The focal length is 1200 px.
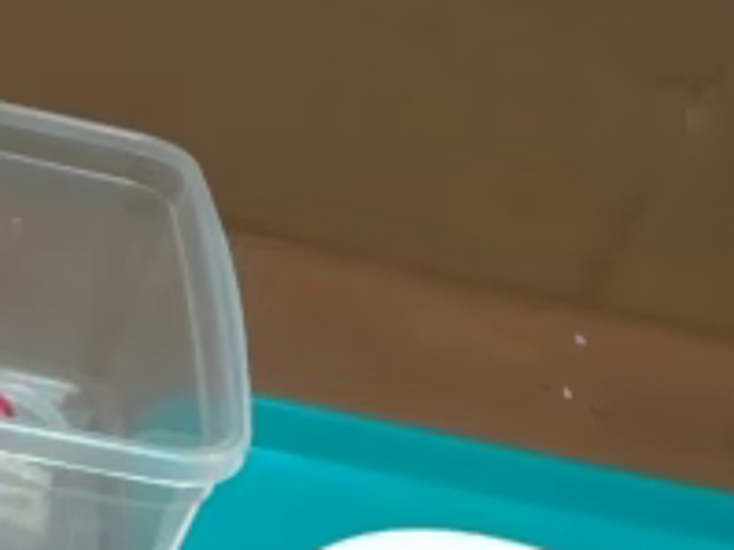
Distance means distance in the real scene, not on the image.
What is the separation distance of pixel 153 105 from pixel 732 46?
281mm

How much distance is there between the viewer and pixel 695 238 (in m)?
0.688

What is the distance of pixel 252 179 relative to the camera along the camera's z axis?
62.8 centimetres

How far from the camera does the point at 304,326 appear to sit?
563 millimetres

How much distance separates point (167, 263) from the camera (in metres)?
0.360

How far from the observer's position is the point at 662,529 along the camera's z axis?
50.0 centimetres

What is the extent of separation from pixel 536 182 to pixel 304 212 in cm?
11.9

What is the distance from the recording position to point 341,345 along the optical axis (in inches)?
21.88

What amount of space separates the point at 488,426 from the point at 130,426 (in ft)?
0.686

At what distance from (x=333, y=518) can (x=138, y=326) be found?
103mm

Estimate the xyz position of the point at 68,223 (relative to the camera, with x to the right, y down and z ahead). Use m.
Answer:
(-0.101, -0.018, 0.398)

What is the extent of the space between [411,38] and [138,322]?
274 millimetres

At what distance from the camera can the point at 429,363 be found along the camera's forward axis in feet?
1.873

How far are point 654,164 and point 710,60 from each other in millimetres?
56

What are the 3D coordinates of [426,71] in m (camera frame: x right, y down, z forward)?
(0.025, -0.099, 0.619)

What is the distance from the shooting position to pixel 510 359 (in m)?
0.604

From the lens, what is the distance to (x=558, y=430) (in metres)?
0.557

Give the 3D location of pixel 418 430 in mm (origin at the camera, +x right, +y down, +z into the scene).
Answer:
(17, 60, 480)
